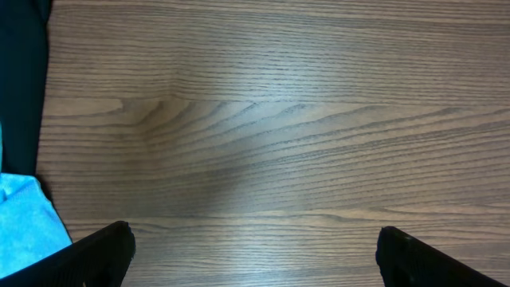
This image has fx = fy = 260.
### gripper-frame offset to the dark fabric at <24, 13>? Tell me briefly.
Move 19.7 cm left, 7.6 cm up and 17.5 cm forward.

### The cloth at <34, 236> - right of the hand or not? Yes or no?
No

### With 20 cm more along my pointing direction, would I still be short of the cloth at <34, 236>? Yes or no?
No

